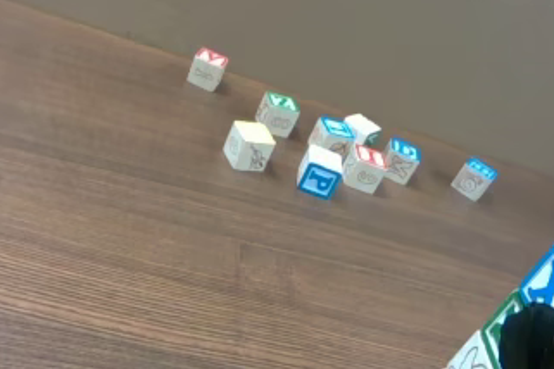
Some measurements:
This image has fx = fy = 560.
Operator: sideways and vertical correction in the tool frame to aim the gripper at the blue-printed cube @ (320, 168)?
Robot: 60 mm to the right and 159 mm down
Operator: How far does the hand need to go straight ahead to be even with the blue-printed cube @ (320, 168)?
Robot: 339 mm
